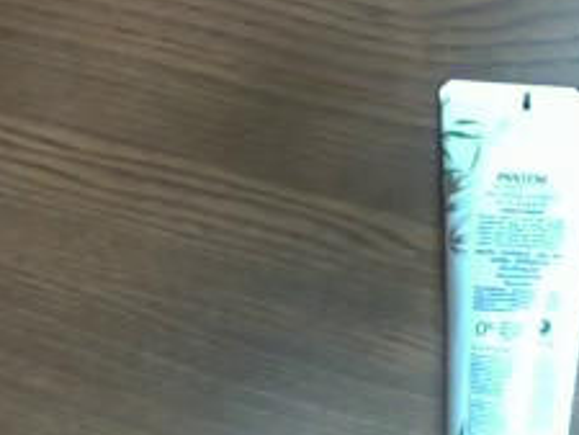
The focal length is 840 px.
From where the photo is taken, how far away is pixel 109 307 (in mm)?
419

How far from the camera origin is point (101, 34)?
1.320ft

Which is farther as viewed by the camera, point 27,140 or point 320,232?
point 27,140

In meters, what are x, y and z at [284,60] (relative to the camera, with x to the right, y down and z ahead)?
(-0.001, -0.071, 0.384)

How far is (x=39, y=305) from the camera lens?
1.400 ft

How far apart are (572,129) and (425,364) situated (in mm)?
127

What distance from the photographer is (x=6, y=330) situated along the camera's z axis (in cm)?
43.3

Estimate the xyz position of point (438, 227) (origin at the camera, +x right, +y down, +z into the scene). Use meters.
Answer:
(0.069, 0.005, 0.377)

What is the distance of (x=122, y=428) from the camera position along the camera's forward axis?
42.6 centimetres

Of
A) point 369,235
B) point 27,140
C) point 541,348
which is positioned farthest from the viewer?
point 27,140

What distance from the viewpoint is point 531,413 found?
33.9 cm

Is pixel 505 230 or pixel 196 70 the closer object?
pixel 505 230

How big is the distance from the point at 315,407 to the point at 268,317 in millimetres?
48

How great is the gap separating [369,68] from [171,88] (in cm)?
9.3

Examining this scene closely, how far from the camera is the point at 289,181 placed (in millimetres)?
391

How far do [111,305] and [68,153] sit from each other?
75mm

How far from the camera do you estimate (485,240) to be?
13.73 inches

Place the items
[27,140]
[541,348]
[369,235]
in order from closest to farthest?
[541,348]
[369,235]
[27,140]

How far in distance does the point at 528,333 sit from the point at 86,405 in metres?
0.220

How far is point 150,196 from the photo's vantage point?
407mm

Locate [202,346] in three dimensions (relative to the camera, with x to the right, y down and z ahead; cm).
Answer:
(-4.0, 6.1, 41.1)

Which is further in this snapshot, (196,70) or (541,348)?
(196,70)

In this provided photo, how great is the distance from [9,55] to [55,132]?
4.2 cm
